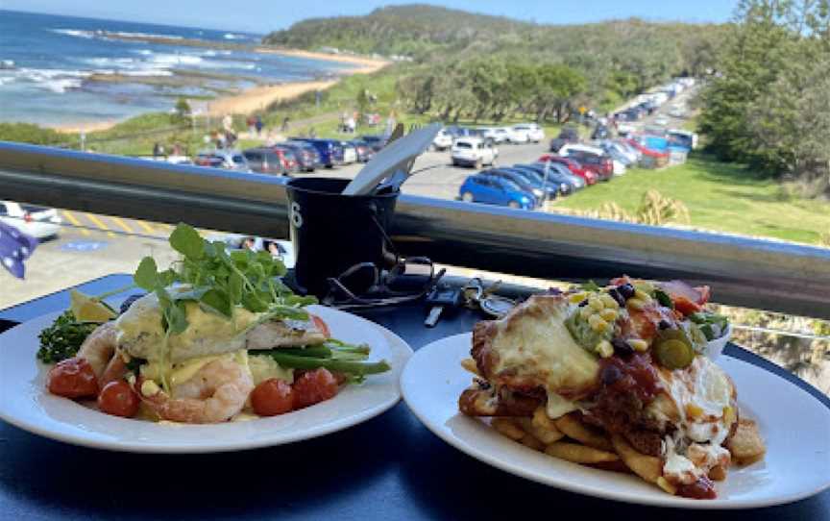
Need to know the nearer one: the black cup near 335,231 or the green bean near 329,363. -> The green bean.
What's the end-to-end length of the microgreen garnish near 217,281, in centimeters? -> Roughly 13.5 cm.
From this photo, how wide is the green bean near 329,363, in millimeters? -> Roughly 8 mm.
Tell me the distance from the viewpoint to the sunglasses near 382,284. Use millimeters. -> Roughly 1293 mm.
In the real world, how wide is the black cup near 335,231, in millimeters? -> Roughly 123 mm.
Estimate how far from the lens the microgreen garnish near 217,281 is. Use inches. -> Roughly 37.6 in.
